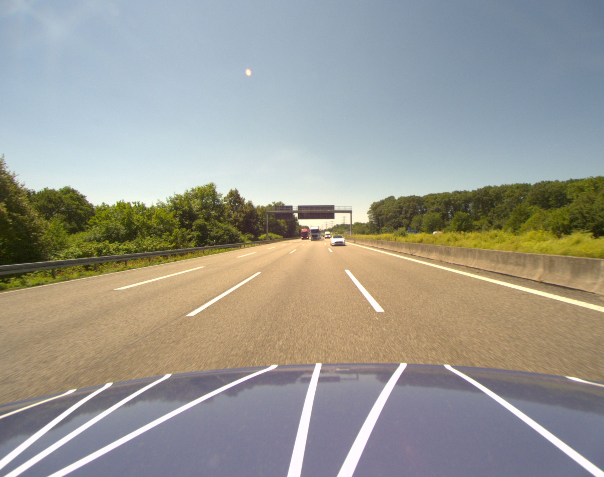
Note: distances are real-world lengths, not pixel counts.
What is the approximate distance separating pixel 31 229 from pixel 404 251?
21.9 metres

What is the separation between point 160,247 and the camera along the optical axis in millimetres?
22991

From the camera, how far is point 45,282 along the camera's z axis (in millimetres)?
11165

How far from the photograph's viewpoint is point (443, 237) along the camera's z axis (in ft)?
44.6

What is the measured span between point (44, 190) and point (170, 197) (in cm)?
7782

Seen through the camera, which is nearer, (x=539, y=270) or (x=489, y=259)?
(x=539, y=270)

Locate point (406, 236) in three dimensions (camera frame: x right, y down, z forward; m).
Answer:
(9.69, -0.22, 22.39)

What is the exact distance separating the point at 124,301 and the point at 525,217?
76.2 metres

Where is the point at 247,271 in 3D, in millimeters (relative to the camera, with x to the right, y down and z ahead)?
(-2571, 1605, 12269)

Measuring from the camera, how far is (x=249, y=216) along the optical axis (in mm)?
57707

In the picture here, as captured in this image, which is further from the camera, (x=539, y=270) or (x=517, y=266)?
(x=517, y=266)

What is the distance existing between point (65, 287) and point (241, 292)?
24.8 ft

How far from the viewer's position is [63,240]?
657 inches

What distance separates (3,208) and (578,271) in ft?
70.8

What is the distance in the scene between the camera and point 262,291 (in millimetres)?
7748

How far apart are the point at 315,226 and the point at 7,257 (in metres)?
63.2

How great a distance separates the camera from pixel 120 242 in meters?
21.5

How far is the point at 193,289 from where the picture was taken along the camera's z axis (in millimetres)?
8595

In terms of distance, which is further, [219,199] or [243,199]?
[243,199]

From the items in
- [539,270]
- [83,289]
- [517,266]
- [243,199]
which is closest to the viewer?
[539,270]

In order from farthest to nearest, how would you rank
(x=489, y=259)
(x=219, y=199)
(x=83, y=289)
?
1. (x=219, y=199)
2. (x=83, y=289)
3. (x=489, y=259)

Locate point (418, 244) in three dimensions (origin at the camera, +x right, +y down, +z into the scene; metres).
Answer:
(7.82, 0.37, 16.12)

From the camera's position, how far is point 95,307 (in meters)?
6.81
